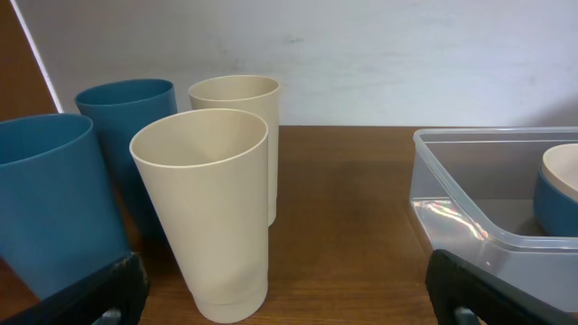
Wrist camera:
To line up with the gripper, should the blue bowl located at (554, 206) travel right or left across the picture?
Left.
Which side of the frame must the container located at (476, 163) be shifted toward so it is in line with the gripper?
Left.
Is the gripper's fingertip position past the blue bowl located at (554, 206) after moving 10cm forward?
No.
